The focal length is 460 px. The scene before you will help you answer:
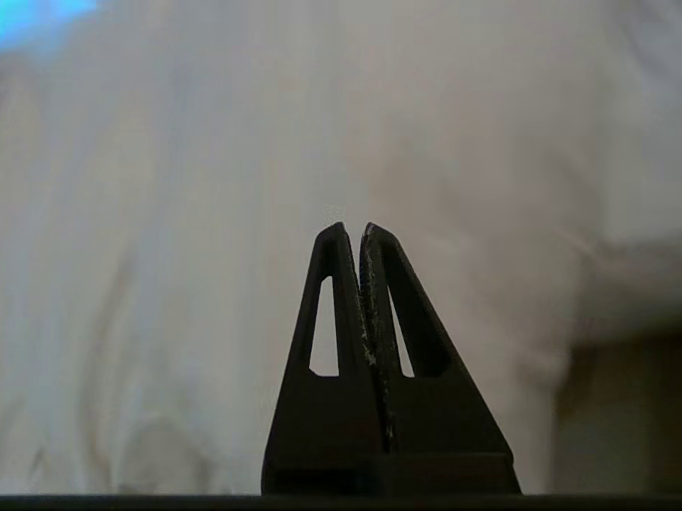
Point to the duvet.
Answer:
(153, 248)

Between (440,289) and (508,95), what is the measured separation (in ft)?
0.42

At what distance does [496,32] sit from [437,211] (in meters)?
0.12

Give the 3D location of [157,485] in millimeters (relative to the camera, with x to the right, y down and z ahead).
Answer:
(-161, 203, 392)

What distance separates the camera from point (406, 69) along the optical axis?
0.29m

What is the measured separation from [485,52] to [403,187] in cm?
9.9

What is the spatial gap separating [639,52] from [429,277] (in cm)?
21.5

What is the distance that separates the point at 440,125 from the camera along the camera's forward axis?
0.927 ft

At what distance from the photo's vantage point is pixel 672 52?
30.8 cm

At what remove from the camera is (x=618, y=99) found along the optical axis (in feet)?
1.05

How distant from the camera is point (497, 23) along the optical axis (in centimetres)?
28.8

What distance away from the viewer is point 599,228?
0.32 metres

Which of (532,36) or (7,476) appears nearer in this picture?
(532,36)

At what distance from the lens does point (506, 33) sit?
0.29 metres

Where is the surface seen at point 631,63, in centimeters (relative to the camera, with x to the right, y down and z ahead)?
(19.9, -13.1, 31.6)

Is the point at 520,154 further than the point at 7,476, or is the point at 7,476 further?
the point at 7,476

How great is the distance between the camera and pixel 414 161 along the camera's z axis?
282mm

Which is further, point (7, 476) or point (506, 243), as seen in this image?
point (7, 476)
